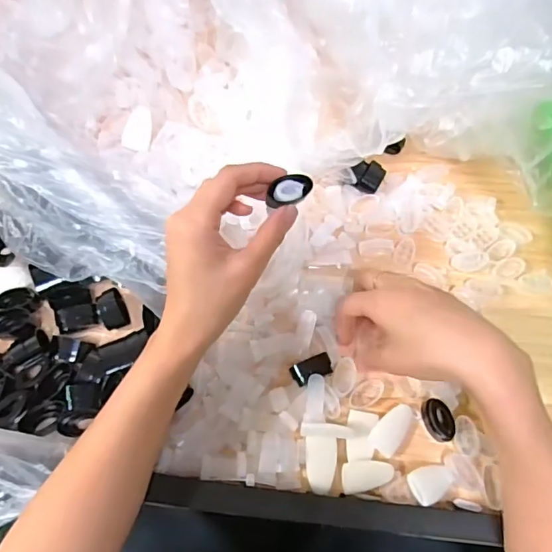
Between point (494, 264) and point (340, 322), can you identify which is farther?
point (494, 264)

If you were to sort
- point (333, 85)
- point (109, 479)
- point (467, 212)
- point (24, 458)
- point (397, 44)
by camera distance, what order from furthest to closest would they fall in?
point (467, 212) > point (333, 85) > point (397, 44) > point (24, 458) > point (109, 479)

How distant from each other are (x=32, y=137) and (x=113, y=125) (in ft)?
0.411

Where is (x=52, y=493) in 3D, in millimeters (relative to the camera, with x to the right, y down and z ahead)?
(-138, 135, 308)

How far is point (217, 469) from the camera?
37.7 cm

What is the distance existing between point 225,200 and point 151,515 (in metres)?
0.309

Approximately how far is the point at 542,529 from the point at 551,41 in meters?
0.305

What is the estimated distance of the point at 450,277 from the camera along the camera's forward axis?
46.2 centimetres

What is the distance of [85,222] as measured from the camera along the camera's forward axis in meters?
0.398

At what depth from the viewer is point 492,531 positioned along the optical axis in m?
0.356

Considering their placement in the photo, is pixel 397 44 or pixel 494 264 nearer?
pixel 397 44

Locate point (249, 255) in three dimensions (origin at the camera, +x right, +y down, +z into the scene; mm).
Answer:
(-17, -14, 328)

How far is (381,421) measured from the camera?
15.68 inches

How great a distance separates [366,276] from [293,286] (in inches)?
2.66

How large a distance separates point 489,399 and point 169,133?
0.365 m

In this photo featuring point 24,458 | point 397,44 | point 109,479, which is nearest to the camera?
point 109,479

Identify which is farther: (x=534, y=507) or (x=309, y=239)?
(x=309, y=239)

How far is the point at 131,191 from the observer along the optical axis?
16.32 inches

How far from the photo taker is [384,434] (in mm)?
395

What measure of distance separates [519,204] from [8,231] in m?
0.466

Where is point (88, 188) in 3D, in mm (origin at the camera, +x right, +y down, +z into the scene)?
(-152, -71, 405)

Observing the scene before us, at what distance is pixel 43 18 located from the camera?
1.336ft

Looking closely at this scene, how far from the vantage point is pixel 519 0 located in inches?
14.93
